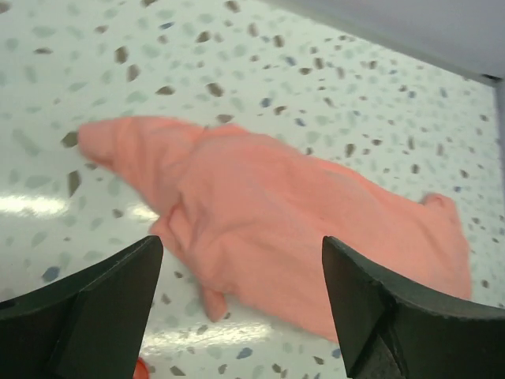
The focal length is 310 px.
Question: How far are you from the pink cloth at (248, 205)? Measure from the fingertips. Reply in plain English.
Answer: 176 mm away.

